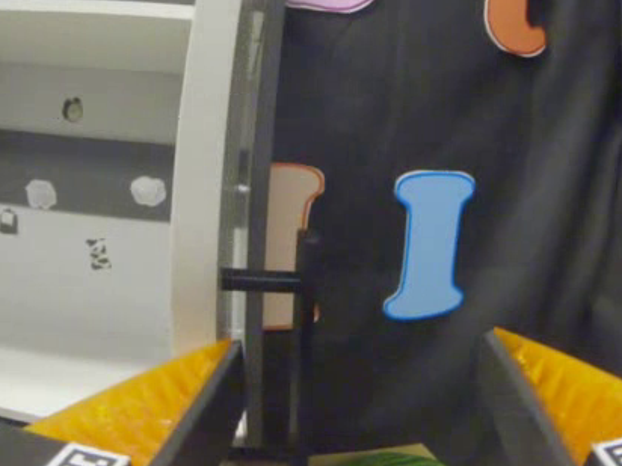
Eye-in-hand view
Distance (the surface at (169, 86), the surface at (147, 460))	642 millimeters.
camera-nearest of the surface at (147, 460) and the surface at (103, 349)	The surface at (147, 460).
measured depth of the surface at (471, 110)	816 millimeters.
